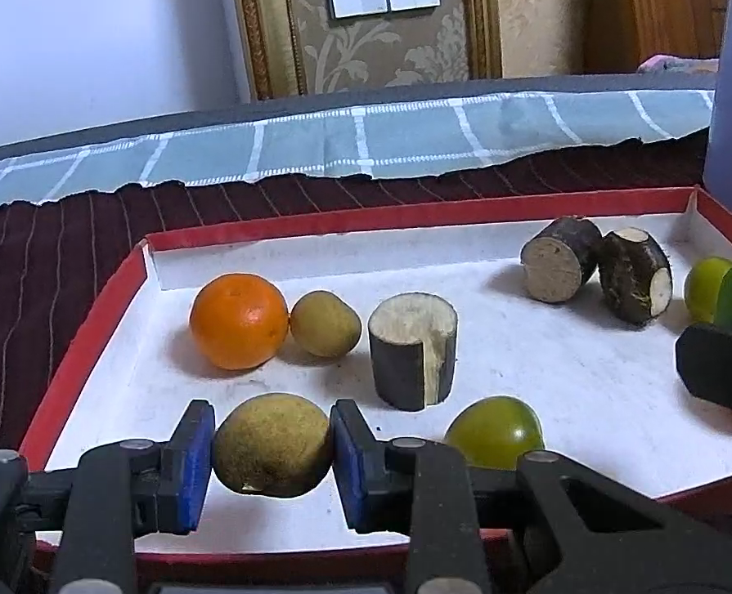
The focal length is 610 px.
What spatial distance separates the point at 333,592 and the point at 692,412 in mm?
207

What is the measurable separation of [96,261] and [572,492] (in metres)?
0.330

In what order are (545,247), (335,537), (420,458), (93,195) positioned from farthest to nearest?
(93,195) → (545,247) → (335,537) → (420,458)

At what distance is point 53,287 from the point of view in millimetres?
330

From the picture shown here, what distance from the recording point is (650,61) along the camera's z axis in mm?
905

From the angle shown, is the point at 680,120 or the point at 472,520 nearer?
the point at 472,520

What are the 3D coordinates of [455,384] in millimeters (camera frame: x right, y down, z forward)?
(37, 35, 248)

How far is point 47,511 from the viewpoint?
3.42 inches

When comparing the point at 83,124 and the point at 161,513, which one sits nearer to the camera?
the point at 161,513

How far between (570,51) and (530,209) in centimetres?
87.1

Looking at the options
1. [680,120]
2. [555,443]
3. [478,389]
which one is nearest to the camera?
[555,443]

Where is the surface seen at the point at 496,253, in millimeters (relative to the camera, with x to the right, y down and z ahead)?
(70, -22, 320)

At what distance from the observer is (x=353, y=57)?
847 millimetres

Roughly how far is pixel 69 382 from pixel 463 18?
855 mm

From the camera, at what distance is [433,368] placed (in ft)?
0.748

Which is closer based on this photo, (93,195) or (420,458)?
(420,458)

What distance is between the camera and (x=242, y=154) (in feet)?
1.635

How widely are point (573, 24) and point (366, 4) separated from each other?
441 mm

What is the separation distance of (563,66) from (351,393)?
989 millimetres

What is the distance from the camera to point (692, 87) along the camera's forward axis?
56.8 centimetres

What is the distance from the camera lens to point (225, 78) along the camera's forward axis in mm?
880

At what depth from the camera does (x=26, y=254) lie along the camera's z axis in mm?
365

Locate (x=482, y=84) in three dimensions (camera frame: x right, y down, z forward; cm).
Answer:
(12.4, -21.4, 59.5)
